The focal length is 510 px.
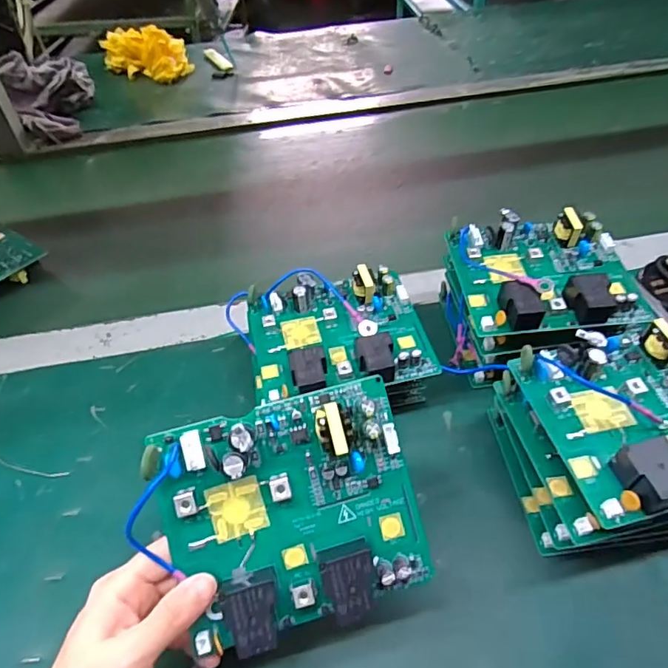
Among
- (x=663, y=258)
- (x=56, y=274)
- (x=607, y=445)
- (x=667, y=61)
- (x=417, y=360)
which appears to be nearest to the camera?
(x=607, y=445)

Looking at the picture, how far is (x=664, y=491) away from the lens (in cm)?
25.6

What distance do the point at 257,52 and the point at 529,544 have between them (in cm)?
100.8

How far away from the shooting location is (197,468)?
0.27 meters

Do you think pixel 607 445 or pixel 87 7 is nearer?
pixel 607 445

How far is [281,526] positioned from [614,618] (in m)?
0.21

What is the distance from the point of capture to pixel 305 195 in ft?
2.15

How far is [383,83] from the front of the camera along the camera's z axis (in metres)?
0.87

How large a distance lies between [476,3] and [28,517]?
129.3 cm

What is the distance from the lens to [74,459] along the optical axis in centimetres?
40.2

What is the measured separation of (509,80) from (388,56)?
23.9 centimetres

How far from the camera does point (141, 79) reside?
941 millimetres

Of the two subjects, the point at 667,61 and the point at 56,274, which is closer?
the point at 56,274

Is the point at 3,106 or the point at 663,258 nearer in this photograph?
the point at 663,258

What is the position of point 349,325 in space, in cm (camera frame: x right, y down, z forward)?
(1.3, -0.7, 41.0)

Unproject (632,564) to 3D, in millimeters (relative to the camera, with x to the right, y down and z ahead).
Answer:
(188, 145, 321)

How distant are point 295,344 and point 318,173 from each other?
36.4cm

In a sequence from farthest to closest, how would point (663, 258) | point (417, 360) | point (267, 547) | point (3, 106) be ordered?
point (3, 106)
point (663, 258)
point (417, 360)
point (267, 547)

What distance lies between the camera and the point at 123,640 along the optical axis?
23.4cm

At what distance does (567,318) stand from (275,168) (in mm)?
465

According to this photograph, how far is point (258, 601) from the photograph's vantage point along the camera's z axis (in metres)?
0.25

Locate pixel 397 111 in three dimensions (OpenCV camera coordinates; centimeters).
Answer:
(9.8, -34.5, 79.4)

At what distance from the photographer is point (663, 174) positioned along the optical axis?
1.945 feet
